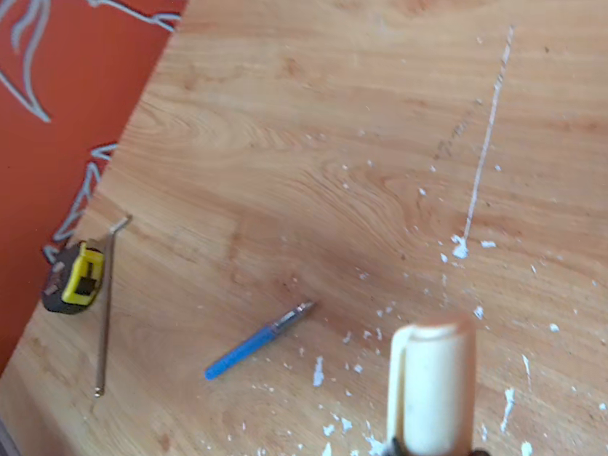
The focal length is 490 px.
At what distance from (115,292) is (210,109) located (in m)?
0.22

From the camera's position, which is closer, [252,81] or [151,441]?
[151,441]

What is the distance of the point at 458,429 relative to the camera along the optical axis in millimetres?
83

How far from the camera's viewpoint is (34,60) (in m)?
0.72

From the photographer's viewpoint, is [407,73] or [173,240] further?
[173,240]

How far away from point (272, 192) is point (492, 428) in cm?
28.9

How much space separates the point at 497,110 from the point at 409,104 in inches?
3.30

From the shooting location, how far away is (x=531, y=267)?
28.5 centimetres

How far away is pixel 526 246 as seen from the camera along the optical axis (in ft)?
0.95

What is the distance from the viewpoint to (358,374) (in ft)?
1.17

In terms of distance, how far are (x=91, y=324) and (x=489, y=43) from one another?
0.52 metres

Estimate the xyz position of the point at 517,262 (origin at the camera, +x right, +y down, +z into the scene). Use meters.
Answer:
(0.137, 0.022, 0.293)

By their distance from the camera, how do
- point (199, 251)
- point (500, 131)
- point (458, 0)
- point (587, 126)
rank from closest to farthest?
1. point (587, 126)
2. point (500, 131)
3. point (458, 0)
4. point (199, 251)

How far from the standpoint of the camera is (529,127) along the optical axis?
0.31 m

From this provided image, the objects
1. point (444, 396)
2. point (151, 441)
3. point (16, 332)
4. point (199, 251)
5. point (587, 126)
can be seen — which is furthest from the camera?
point (16, 332)

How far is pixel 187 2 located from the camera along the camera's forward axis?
80.9 centimetres

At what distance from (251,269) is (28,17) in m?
0.46

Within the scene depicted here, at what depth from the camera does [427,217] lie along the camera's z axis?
353mm

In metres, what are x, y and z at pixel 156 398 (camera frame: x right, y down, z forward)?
(-0.125, 0.144, 0.511)

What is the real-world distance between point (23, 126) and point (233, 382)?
471mm

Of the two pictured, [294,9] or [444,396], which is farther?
[294,9]

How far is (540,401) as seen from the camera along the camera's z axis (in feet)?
0.85

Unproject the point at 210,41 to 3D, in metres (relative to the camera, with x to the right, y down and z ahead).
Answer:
(-0.111, -0.227, 0.672)
